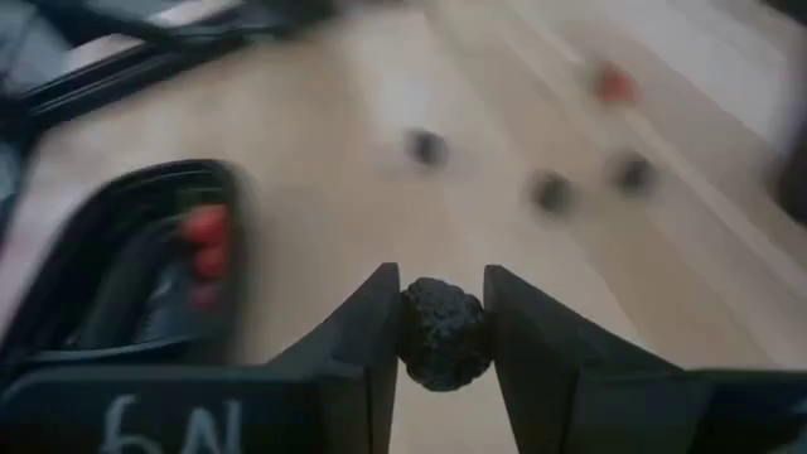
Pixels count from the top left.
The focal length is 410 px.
- Width across the dark bumpy berry, please. (Unit: mm) Digits only.
= 19
- Report the depth value at the tupperware. (Unit: mm) Digits only.
= 324
- Along the viewing direction, how far away is the dark bumpy berry? (Unit: mm) Digits only.
= 91
